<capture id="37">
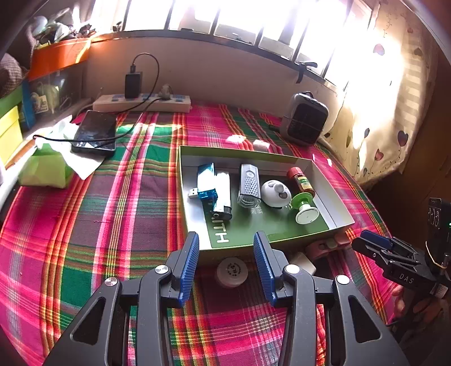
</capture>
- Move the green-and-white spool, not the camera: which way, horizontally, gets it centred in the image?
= left
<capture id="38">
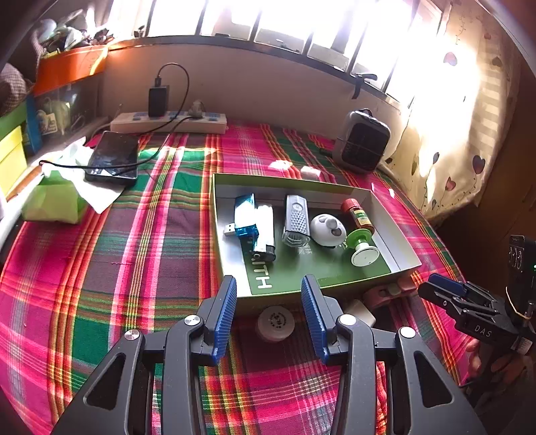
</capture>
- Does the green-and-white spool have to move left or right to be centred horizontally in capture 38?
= left
